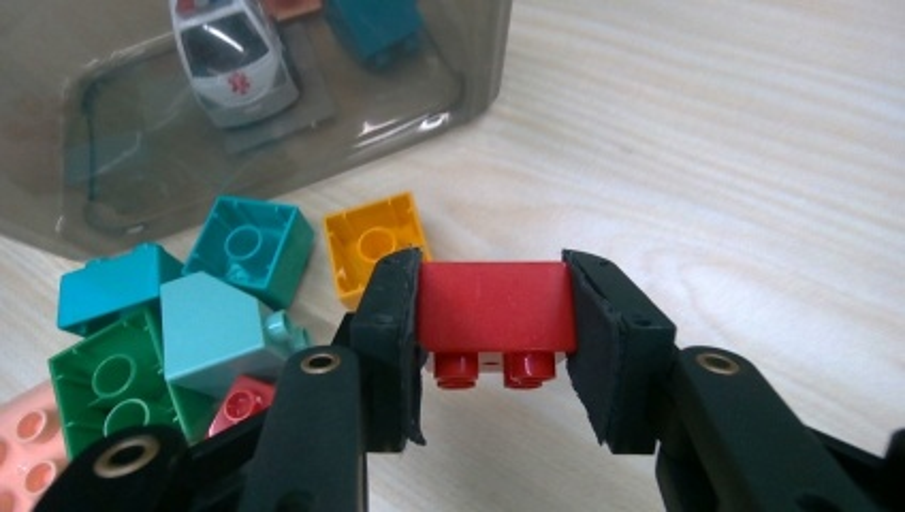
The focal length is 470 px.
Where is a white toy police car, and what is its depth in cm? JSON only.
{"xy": [225, 28], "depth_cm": 18.3}
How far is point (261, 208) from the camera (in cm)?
16.6
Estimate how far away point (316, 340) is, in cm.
16.3
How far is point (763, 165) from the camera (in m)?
0.18
